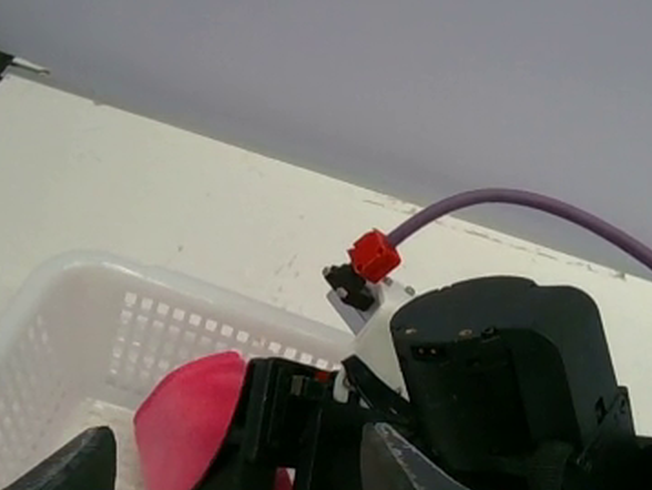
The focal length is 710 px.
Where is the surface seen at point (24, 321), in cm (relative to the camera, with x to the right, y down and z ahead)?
(-16.7, 4.2, 37.9)

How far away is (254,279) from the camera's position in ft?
1.945

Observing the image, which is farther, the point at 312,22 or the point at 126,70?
the point at 126,70

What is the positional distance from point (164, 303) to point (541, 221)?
18.80 inches

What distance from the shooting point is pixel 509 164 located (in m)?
0.736

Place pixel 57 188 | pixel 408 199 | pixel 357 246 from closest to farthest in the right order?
pixel 357 246, pixel 57 188, pixel 408 199

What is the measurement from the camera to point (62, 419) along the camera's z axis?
0.448 metres

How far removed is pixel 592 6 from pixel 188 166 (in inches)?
14.74

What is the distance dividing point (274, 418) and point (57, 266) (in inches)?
7.03

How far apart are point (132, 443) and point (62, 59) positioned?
433 mm

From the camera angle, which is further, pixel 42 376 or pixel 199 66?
pixel 199 66

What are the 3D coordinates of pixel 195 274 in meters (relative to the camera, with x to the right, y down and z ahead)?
(-0.107, 0.024, 0.575)

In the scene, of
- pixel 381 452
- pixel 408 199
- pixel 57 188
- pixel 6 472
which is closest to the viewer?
pixel 381 452

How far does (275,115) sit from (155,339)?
0.352m

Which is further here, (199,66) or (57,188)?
(199,66)

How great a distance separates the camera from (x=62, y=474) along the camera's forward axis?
0.108 m

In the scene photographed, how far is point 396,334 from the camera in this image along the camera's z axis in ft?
0.795

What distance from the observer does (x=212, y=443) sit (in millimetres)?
352

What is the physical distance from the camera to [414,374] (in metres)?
0.240

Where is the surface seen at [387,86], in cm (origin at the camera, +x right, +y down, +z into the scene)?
(5.6, -14.8, 69.5)

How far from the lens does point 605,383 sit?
9.57 inches

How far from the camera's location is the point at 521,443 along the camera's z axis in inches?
9.10
